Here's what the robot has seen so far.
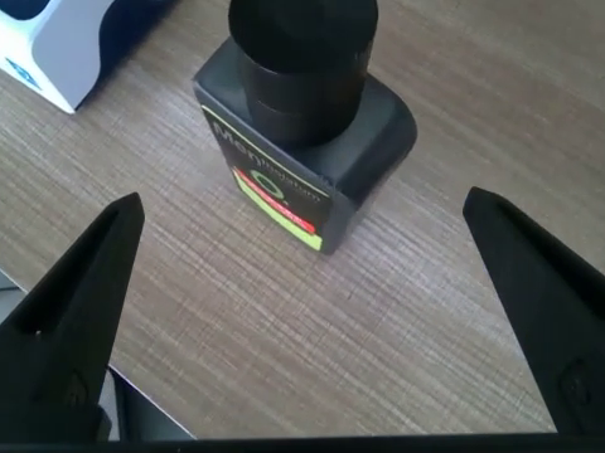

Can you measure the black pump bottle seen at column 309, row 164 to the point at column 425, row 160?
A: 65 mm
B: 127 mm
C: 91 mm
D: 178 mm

B

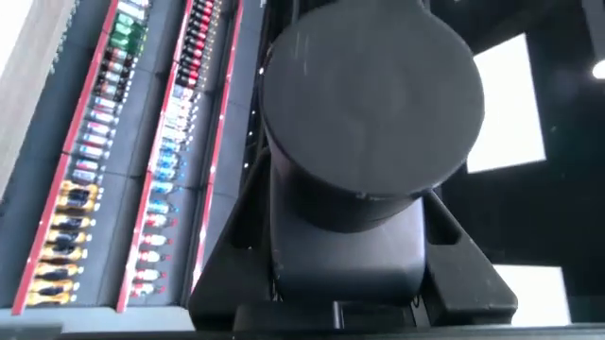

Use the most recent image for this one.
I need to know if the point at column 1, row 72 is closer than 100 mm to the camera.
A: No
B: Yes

A

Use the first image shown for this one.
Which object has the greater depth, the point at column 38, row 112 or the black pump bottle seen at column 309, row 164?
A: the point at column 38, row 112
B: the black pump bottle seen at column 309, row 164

A

